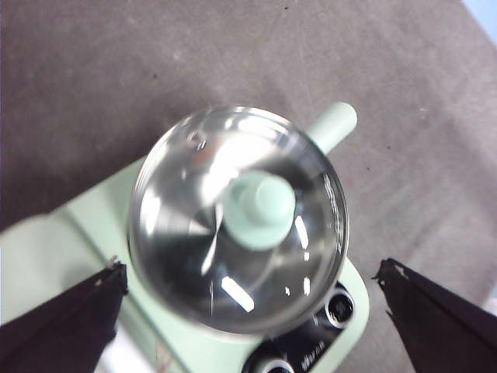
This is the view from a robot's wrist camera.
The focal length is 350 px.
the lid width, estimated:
154 mm
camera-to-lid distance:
218 mm
